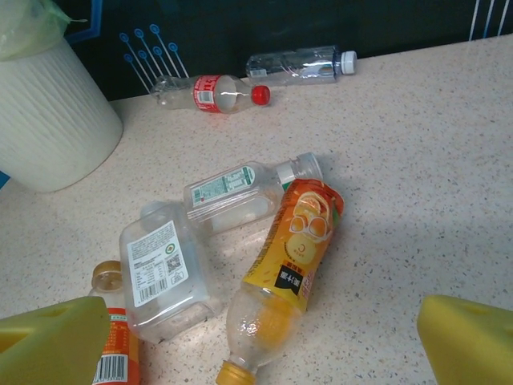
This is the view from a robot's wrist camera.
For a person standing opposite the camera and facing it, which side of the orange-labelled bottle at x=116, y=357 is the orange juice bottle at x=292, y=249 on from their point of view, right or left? left
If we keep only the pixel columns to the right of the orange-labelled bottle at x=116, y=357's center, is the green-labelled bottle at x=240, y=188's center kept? yes
